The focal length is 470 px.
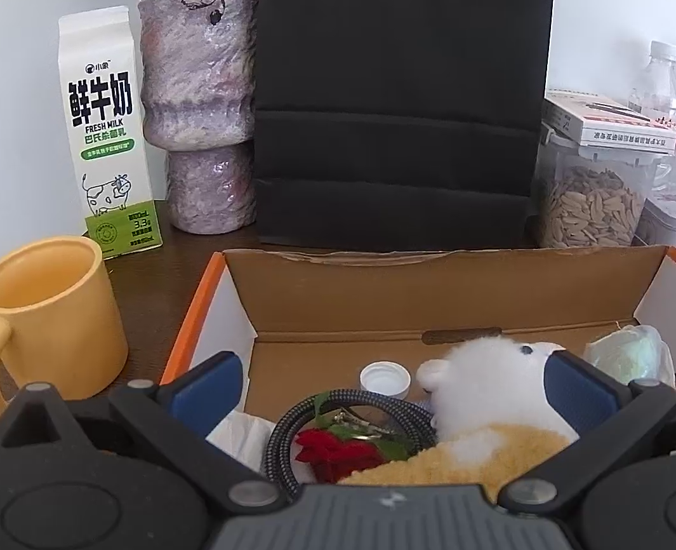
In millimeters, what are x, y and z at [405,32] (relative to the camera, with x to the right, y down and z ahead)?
(53, -203, 359)

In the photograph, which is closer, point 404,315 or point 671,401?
point 671,401

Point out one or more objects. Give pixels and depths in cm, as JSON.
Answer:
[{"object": "open cardboard box", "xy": [441, 284], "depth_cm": 30.8}]

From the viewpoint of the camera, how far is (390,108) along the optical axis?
392mm

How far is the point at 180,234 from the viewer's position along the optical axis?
1.591 ft

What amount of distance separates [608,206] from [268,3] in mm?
363

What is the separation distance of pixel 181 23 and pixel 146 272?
22.6 cm

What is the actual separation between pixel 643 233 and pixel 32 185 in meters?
0.824

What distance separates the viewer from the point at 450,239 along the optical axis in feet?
1.433

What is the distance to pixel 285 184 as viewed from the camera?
1.437ft

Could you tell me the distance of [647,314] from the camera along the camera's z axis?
0.313m

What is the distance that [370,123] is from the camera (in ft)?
1.314

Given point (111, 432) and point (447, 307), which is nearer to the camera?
point (111, 432)

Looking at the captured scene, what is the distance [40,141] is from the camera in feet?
1.898

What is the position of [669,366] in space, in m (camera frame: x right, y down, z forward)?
(0.173, 0.053, 0.203)

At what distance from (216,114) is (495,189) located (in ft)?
0.870

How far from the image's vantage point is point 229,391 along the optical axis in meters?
0.129
